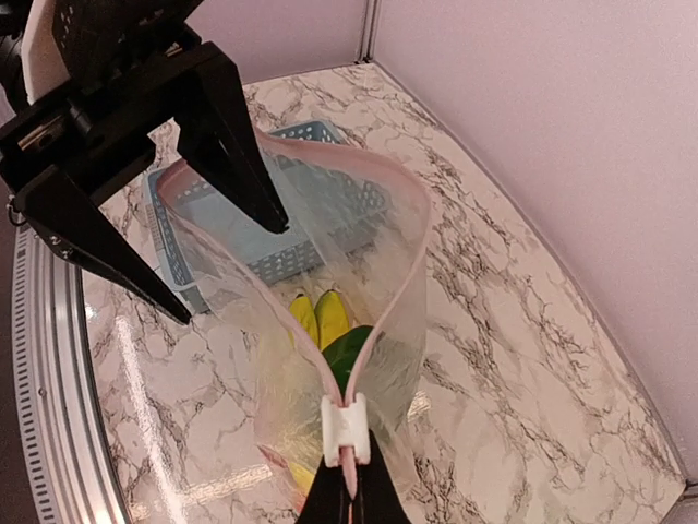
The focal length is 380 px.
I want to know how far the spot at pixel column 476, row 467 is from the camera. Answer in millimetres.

380 millimetres

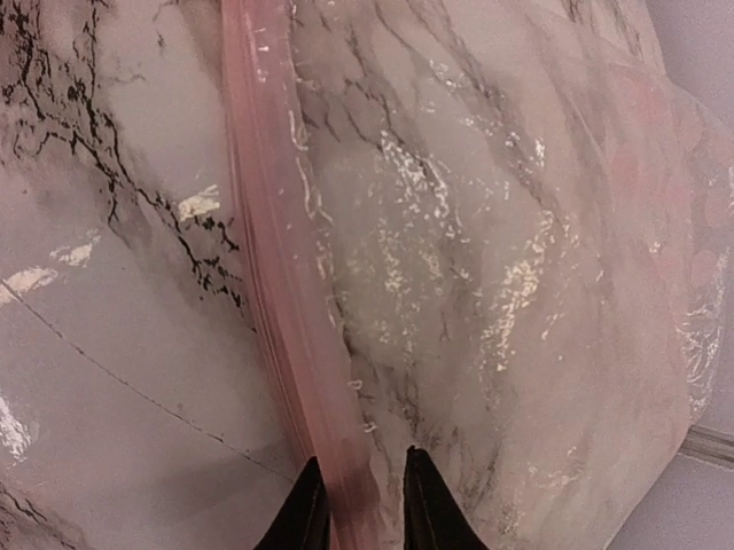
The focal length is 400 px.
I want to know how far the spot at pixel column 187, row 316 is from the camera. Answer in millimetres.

83 millimetres

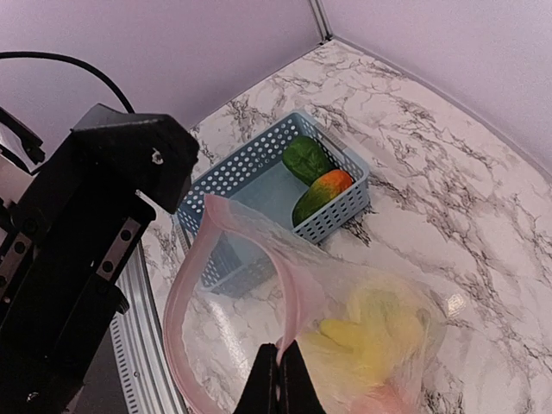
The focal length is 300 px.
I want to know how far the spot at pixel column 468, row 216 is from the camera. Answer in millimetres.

381 millimetres

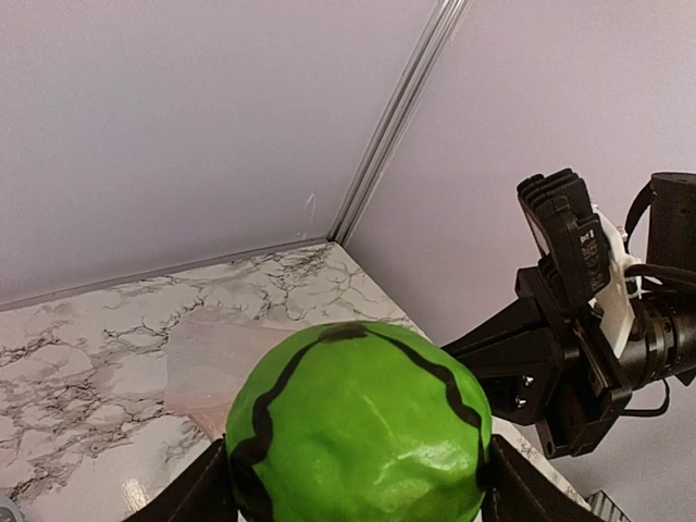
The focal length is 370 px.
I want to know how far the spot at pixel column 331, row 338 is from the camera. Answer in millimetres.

89 millimetres

